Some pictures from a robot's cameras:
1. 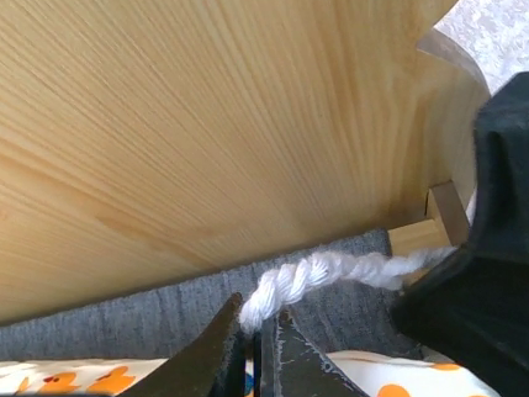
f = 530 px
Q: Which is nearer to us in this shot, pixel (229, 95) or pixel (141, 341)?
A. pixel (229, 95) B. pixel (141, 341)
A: A
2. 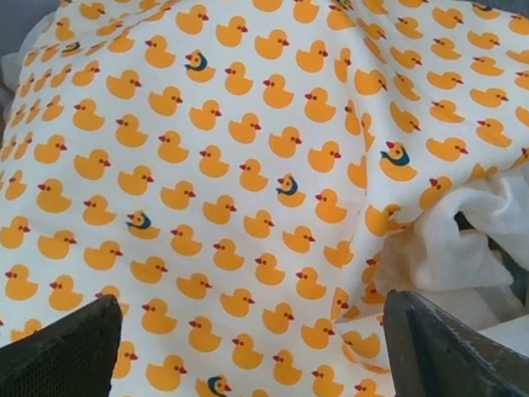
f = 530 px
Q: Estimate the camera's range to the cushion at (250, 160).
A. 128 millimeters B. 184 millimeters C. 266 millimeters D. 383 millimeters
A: C
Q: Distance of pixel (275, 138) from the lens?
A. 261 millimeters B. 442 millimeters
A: A
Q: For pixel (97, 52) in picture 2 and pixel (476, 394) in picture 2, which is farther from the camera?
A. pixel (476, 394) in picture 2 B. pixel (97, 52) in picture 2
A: B
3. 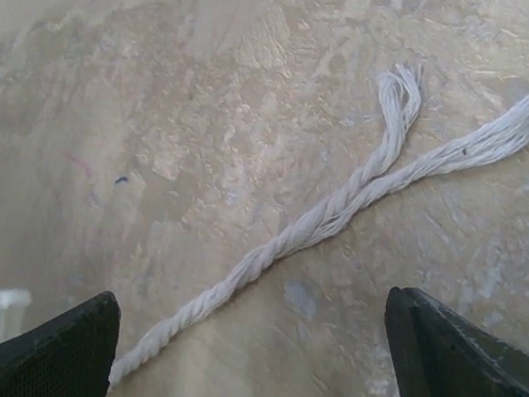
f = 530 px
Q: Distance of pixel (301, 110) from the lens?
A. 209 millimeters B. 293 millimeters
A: A
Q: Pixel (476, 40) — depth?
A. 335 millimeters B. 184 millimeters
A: B
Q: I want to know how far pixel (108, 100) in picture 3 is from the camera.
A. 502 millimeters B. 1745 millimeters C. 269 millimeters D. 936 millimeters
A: C
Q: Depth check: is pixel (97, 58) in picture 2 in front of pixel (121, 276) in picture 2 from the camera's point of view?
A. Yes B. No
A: B
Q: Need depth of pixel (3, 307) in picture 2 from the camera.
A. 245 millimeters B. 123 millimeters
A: A
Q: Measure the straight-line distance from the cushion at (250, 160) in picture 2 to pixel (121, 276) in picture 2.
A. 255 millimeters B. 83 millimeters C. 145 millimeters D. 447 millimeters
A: B
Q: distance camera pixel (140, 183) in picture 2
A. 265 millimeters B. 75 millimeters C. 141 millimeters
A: A
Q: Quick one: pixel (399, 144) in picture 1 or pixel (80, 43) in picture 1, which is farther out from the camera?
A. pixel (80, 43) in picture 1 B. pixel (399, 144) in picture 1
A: B
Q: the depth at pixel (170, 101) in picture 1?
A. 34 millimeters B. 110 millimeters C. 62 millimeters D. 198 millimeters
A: B
